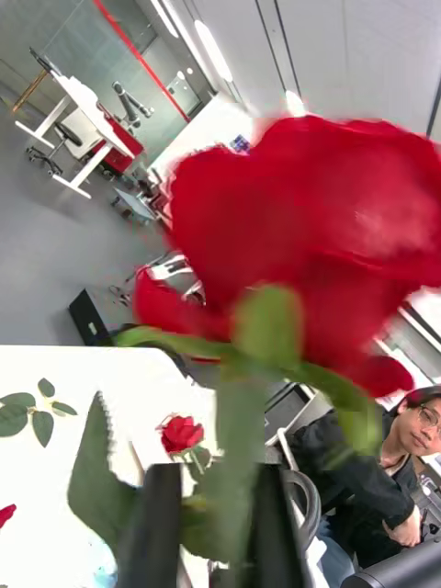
Say which is more distant from the camera: pixel <167, 129> or pixel <243, 25>. Answer: Pixel <167, 129> is farther.
At what distance from the camera does pixel <349, 3> appear? Answer: About 2.74 metres from the camera.
What's the camera depth reading for pixel <71, 314>? Answer: 2.28 metres, roughly.
Give me the range from the camera to pixel <136, 2>. Answer: Roughly 4.74 metres.
